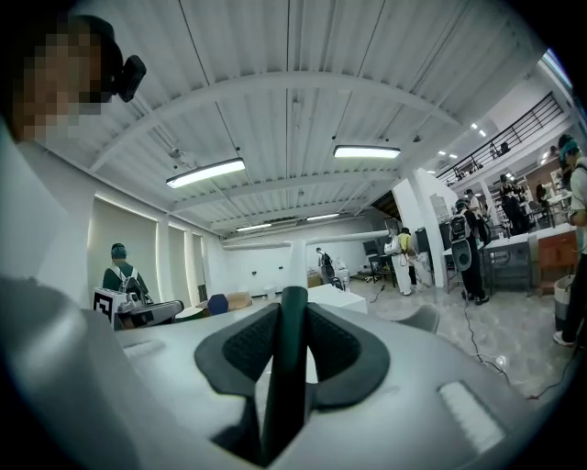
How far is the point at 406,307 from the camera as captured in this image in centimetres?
198.3

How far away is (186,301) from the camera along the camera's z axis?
2.916 meters

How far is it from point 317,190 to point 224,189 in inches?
90.80

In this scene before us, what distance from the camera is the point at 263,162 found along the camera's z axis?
7.010 feet

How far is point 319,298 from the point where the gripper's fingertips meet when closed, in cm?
237.6

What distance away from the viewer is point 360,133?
1759mm

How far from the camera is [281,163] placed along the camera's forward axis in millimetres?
2274

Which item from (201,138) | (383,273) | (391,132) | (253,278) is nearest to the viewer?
(201,138)

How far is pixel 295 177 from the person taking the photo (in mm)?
2780

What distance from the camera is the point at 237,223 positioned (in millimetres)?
4330

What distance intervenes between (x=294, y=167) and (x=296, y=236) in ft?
9.974

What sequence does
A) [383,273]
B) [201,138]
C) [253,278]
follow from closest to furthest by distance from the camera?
1. [201,138]
2. [383,273]
3. [253,278]

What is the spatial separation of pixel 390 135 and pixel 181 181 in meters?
3.371

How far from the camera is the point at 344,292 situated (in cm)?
224.7

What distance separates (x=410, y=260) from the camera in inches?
99.87

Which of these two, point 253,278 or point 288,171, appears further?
point 253,278

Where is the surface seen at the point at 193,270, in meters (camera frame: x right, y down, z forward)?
(-2.815, 1.014, 3.346)

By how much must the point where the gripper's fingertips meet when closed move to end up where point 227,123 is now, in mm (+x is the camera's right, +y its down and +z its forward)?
(-771, -1361, 1176)

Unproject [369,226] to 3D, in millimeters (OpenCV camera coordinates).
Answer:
(3141, -334, 5292)

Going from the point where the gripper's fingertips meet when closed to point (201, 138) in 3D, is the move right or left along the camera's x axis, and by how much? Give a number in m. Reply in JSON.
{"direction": "left", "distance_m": 1.154}

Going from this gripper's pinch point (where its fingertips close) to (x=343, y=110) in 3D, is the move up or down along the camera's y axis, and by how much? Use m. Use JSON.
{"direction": "up", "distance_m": 1.620}

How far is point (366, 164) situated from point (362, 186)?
771mm

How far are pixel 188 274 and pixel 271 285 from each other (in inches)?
114.67

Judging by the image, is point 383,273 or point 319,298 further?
point 383,273

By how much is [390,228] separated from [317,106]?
450.8 centimetres

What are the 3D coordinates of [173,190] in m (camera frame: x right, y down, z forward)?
(-2.337, -0.862, 2.154)
